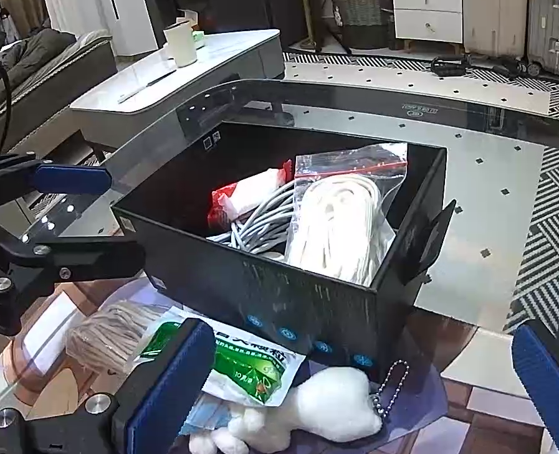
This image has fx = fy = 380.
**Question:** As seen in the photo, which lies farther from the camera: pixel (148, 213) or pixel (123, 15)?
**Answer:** pixel (123, 15)

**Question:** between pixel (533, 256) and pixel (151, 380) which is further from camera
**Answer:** pixel (533, 256)

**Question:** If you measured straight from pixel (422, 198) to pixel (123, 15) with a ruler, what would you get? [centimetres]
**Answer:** 353

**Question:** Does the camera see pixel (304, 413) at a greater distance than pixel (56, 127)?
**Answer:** no

